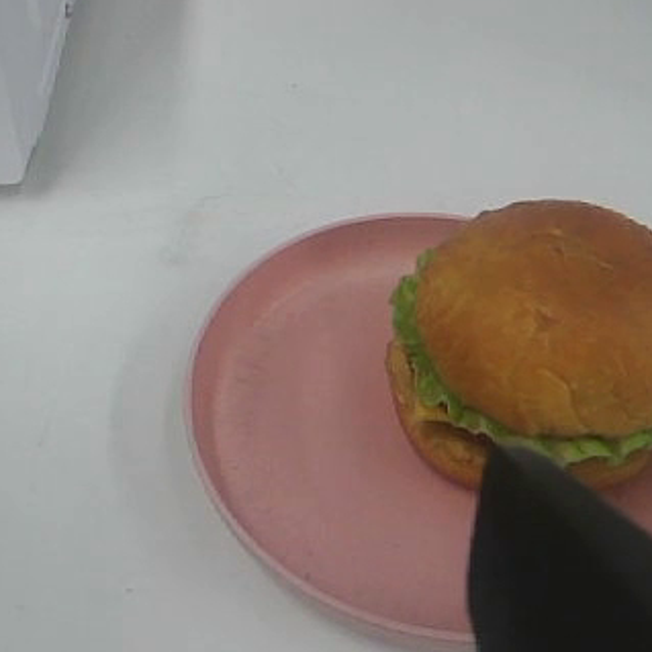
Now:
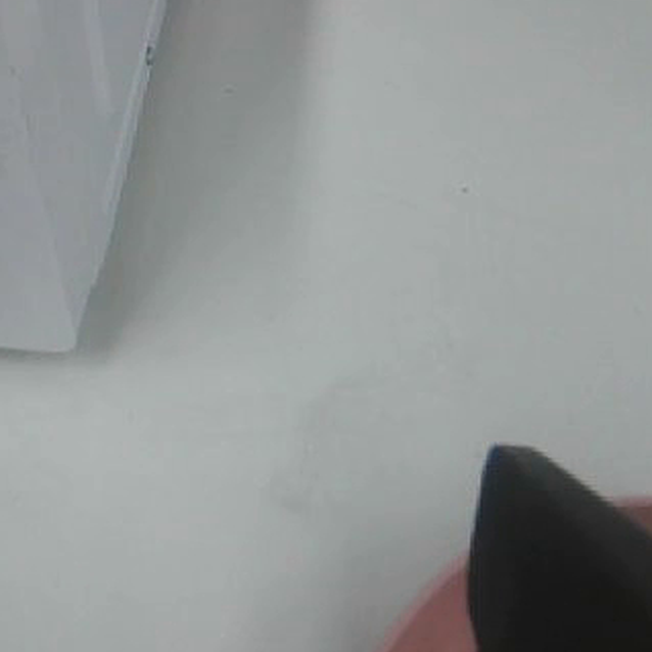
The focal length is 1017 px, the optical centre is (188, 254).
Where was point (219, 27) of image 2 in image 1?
out of view
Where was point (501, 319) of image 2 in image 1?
[315, 156]
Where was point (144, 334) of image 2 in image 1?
[71, 180]
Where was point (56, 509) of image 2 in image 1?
[15, 277]
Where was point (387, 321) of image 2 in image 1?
[238, 162]
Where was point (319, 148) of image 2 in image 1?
[192, 67]
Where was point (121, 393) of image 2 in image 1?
[57, 213]
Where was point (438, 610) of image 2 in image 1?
[259, 285]
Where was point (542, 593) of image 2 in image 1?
on the gripper
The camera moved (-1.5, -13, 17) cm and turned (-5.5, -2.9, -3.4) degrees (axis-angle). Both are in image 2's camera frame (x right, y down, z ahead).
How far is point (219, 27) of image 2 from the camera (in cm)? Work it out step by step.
Same point in image 1: out of view, so can't triangulate
Depth ≈ 51.4 cm
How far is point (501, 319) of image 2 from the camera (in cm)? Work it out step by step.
Same point in image 1: (315, 156)
Lens distortion: small
Corrected for the turn = (315, 156) rotated by (5.5, 2.9, 3.4) degrees = (378, 65)
Parallax in y = 65 − 319 = -254 px
Pixels from centre = 65 − 254 = -189 px
Depth = (focal length × move down − pixels from centre × move ahead) ÷ parallax = (1017 × (-13) − (-189) × 17) ÷ (-254) = (-13221 − (-3213)) ÷ (-254) = -10008 ÷ (-254) = 39.4 cm
